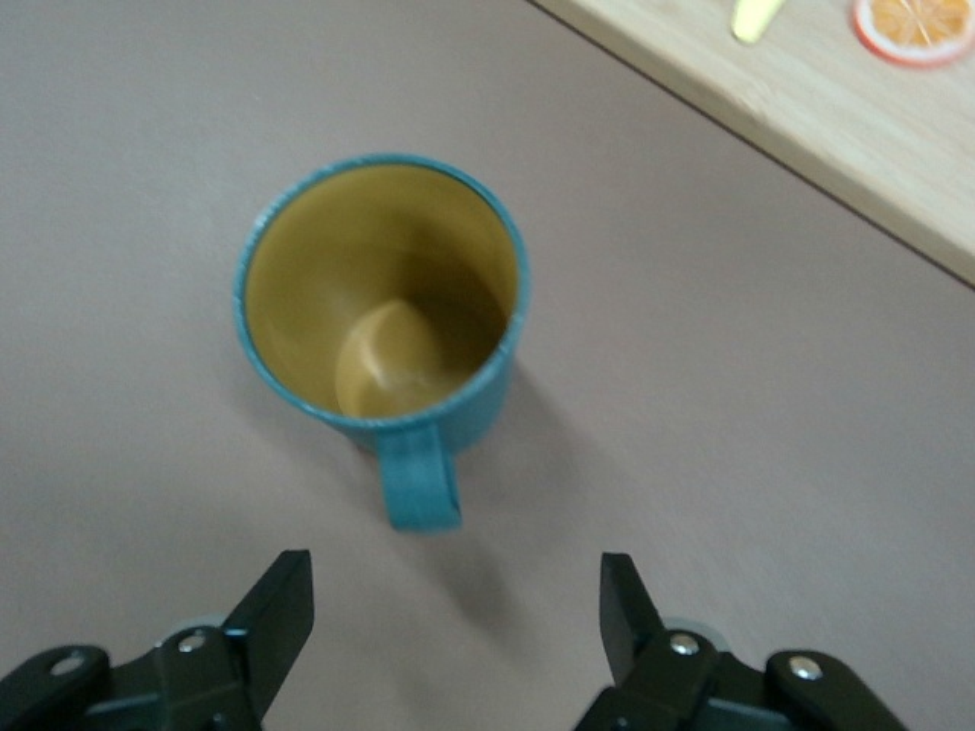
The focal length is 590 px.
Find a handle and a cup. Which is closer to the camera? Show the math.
Handle: pixel (415, 460), depth ≈ 15.9 cm
Cup: pixel (381, 288), depth ≈ 24.3 cm
Comparison: 15.9 < 24.3
Answer: handle
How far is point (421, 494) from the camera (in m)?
0.159
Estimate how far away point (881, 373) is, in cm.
25.4
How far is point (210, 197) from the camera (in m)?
0.283
